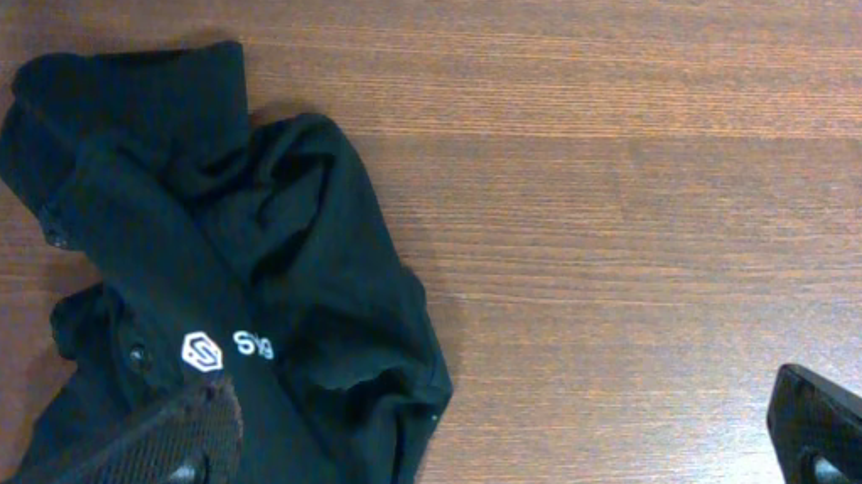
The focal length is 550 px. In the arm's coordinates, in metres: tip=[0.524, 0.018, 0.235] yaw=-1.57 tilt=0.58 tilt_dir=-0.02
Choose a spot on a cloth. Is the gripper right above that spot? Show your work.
Cloth: at (216, 209)
Spot straight below the gripper: (502, 307)
Offset right in the image ≈ -0.149 m
Offset up in the image ≈ 0.052 m
Image right, in the arm's axes = (cos(yaw), sin(yaw)) = (cos(-1.57), sin(-1.57)) = (0.001, -1.000)
Image up, in the arm's axes = (-sin(yaw), cos(yaw)) = (1.000, 0.001)
Move = offset right × image right + offset up × image up = -0.149 × (0.001, -1.000) + 0.052 × (1.000, 0.001) = (0.052, 0.149) m
Target = tip + move = (0.524, 0.018) + (0.052, 0.149) = (0.576, 0.167) m
Length of the move = √(0.052² + 0.149²) = 0.158 m
Lined up (within 0.02 m)? 0.158 ≥ 0.02, so no
